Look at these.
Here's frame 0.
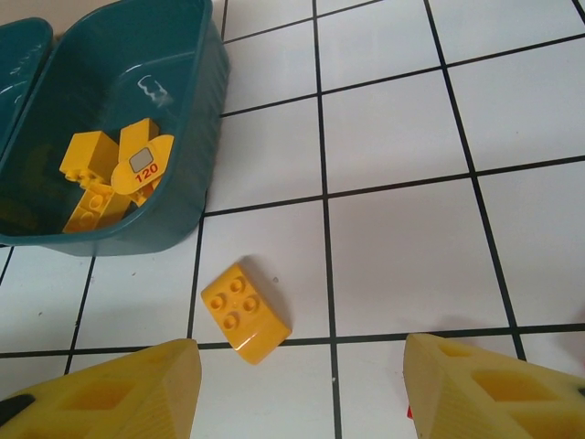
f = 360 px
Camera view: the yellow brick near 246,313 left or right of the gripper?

Left.

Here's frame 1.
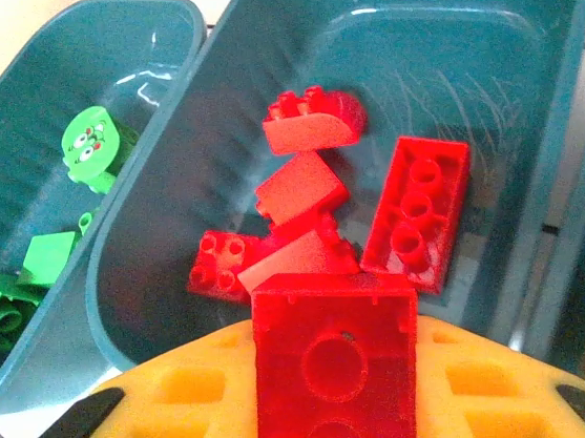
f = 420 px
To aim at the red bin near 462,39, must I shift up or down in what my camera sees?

Up.

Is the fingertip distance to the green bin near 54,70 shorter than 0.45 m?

Yes.

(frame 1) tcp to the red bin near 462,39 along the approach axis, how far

0.174 m.

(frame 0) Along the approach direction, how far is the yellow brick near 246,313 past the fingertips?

0.105 m.

